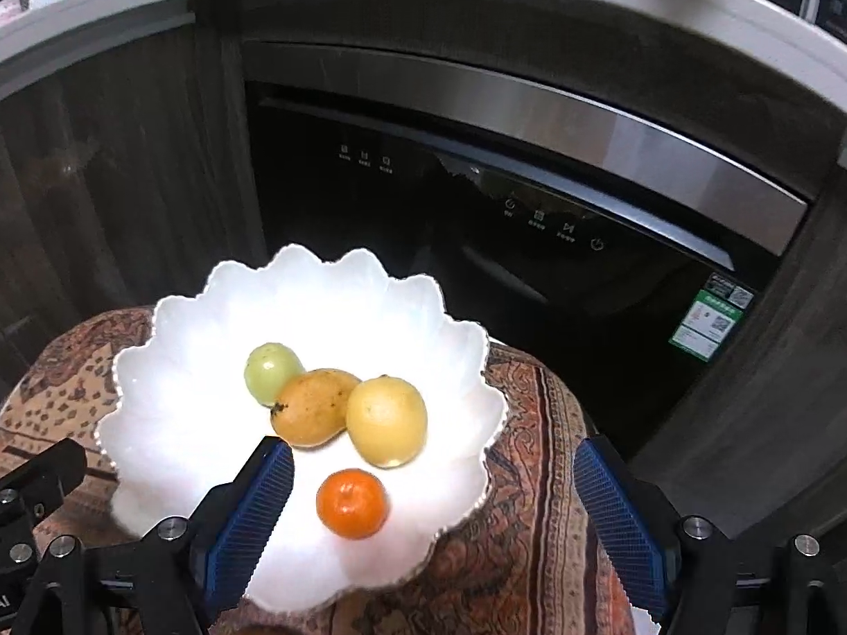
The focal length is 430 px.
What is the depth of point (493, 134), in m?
0.33
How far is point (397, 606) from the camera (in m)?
0.23
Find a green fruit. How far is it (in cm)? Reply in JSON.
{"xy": [271, 367], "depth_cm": 30.0}
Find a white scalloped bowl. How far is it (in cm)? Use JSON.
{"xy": [186, 423], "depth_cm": 28.9}
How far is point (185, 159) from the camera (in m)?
0.46
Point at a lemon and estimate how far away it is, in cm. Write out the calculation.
Pixel: (386, 410)
Endpoints: (346, 421), (426, 421)
Size in pixels = 426 - 346 = 80 px
True size ≈ 5.5 cm
Distance from the camera = focal length × true size / size in pixels = 430 × 5.5 / 80 = 29.6 cm
